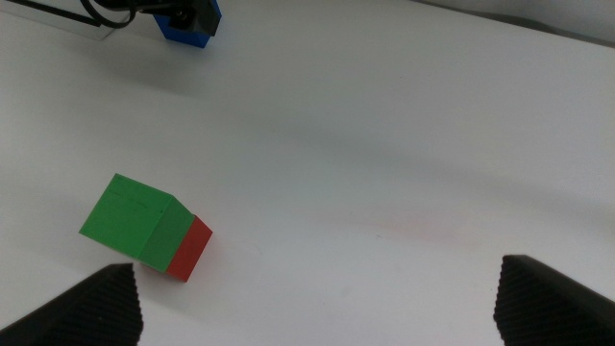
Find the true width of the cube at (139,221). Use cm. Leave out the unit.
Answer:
4.9
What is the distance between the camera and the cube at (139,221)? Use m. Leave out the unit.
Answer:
0.307
